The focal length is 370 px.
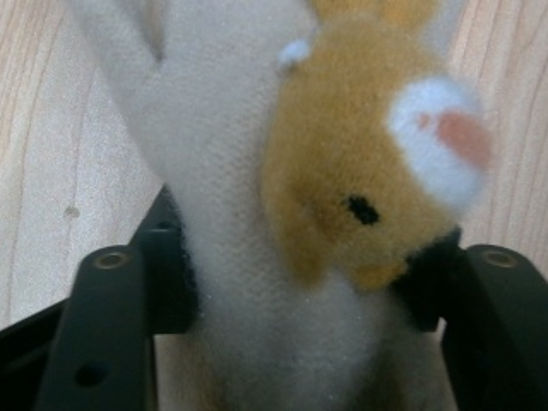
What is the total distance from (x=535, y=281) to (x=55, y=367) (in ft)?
0.261

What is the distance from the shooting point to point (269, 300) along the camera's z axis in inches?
2.98

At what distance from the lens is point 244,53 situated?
0.077 metres

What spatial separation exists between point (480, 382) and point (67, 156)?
11.6cm

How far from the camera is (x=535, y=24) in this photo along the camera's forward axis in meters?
0.116

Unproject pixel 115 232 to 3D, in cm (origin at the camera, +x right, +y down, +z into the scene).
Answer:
(-4.7, 0.8, 10.7)

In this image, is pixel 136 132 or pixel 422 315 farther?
pixel 136 132

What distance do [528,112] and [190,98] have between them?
0.329 feet

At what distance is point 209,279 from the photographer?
7.8 cm

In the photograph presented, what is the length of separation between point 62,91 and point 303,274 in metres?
0.093

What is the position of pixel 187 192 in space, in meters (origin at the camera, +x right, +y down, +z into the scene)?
(-0.019, -0.003, 0.081)

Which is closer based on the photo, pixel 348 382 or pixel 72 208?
pixel 348 382

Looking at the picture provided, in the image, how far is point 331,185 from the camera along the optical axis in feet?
0.217

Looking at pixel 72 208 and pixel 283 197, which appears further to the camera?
pixel 72 208

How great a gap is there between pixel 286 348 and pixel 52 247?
7.6 centimetres

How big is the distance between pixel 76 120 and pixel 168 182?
0.153 ft

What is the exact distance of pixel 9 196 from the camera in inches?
4.20

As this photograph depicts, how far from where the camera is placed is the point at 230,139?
0.076m

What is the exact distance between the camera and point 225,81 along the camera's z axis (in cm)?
7.8

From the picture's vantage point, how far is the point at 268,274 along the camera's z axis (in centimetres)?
7.5

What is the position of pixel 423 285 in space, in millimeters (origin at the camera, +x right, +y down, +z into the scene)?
(32, 17, 81)
